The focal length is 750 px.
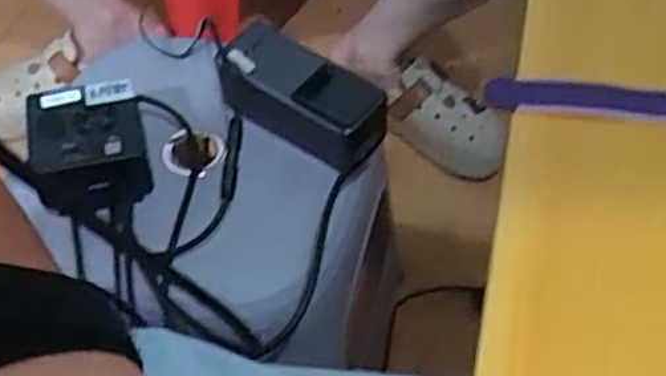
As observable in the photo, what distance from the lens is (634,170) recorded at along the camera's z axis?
32.0 centimetres

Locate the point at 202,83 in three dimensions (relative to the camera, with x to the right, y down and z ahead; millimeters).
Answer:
(-105, -85, 614)

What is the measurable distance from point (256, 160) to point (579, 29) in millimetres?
265

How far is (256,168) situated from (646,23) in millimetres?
299

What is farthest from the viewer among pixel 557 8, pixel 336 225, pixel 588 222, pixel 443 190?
pixel 443 190

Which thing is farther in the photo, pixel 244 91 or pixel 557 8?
pixel 244 91

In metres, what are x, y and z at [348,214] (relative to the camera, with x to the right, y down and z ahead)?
(0.012, 0.020, 0.561)

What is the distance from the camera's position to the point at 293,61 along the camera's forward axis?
55.7cm

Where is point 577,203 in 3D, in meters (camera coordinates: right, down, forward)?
(0.103, 0.007, 0.310)

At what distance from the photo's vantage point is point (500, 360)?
0.862 ft

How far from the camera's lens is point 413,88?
0.942 metres

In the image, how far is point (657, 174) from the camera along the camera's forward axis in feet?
1.044

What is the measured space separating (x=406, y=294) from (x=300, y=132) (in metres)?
0.339

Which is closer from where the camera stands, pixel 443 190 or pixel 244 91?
pixel 244 91

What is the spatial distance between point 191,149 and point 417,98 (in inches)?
16.76

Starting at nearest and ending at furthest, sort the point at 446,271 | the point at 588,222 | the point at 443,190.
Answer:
1. the point at 588,222
2. the point at 446,271
3. the point at 443,190

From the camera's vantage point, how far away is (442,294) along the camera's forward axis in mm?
830

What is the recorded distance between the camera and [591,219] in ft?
1.002

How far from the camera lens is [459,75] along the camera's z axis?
3.654ft

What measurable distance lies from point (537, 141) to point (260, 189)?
0.933 ft

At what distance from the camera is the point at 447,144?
957 millimetres

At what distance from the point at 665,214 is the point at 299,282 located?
273 mm

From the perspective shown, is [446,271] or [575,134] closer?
[575,134]
